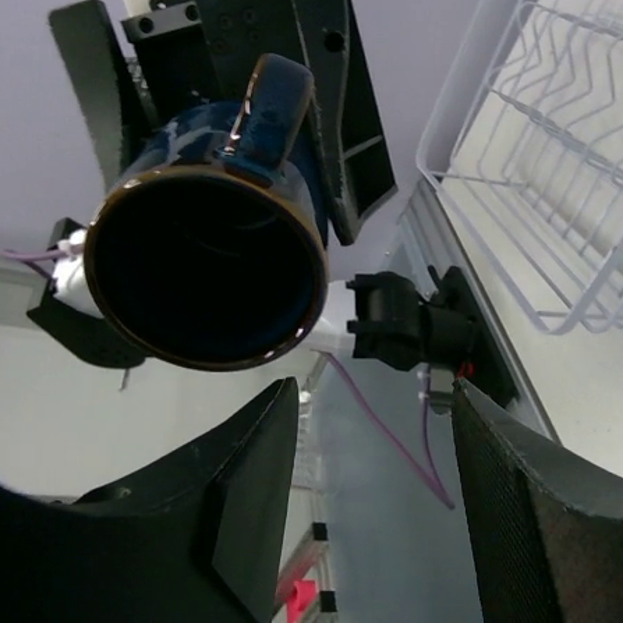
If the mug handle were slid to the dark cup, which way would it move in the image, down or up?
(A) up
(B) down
B
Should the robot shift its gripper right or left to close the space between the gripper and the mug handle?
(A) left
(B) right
A
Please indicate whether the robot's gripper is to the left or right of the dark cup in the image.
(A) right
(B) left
A
